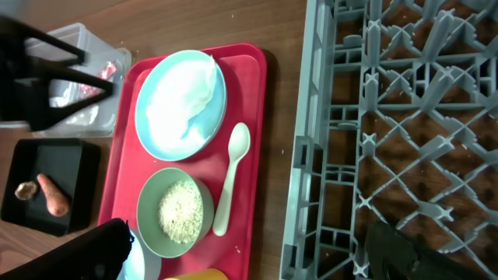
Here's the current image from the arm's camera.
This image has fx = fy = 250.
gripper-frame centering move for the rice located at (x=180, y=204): 99 mm left, then 173 mm down
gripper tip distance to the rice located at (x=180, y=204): 303 mm
